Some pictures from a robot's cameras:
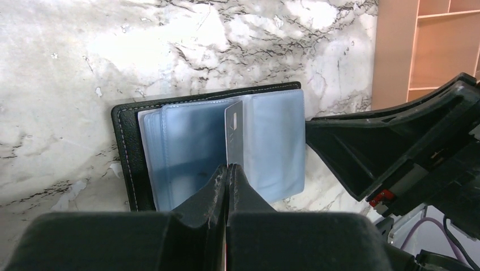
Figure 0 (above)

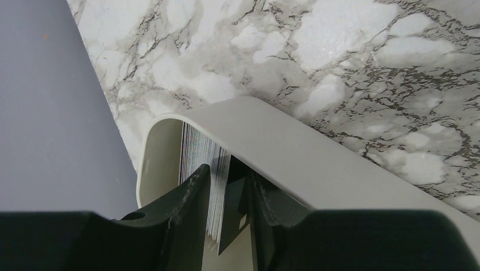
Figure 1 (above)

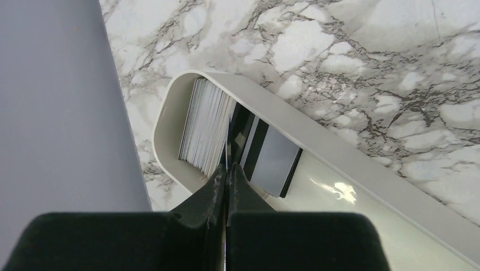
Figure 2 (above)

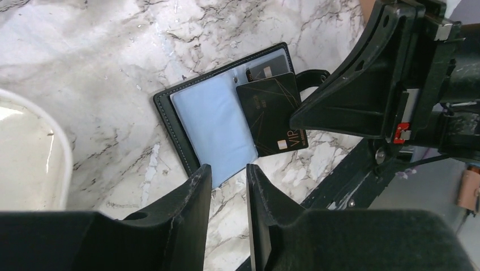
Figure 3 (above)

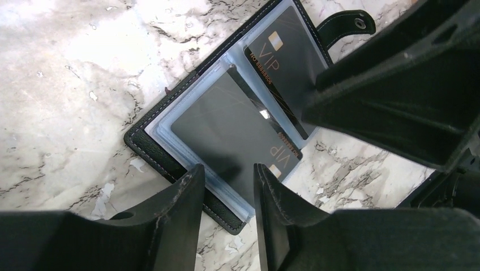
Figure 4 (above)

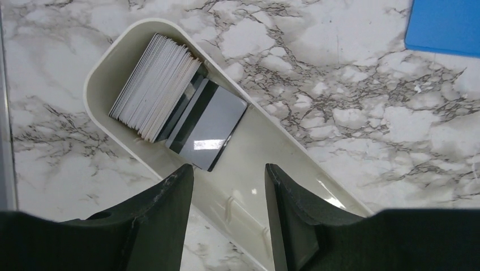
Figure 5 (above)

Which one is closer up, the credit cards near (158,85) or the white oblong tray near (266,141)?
the credit cards
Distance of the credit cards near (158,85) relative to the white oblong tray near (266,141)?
about 129mm
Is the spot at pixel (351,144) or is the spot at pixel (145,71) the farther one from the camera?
the spot at pixel (351,144)
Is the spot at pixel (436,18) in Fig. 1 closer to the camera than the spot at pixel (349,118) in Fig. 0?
yes
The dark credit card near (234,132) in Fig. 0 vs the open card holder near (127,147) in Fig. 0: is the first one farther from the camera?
yes
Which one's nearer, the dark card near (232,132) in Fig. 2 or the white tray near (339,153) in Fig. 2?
the white tray
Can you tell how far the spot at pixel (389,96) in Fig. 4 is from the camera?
about 128mm
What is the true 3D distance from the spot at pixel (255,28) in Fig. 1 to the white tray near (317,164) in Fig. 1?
about 103mm
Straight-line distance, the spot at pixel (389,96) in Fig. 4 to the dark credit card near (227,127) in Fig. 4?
about 94mm
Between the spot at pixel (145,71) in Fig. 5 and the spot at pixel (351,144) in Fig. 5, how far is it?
about 229mm
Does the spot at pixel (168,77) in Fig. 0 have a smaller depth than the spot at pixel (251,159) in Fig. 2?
yes
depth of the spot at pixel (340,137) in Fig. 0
about 198mm
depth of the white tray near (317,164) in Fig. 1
about 132mm
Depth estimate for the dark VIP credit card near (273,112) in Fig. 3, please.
about 241mm
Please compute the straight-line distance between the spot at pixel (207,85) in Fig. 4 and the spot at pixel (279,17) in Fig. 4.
about 73mm
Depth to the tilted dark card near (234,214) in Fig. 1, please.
about 166mm
